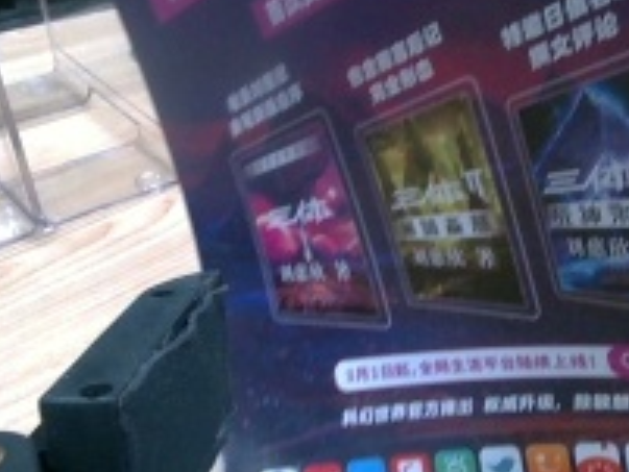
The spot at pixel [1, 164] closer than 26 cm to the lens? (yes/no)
No.

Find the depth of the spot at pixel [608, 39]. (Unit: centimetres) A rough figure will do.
About 14 cm.

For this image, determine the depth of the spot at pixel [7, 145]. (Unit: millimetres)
About 311 mm.

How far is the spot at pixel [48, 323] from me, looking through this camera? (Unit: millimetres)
About 289 mm.

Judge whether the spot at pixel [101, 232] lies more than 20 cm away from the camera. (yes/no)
Yes.

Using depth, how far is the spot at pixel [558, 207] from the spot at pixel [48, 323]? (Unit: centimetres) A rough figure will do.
About 22 cm.

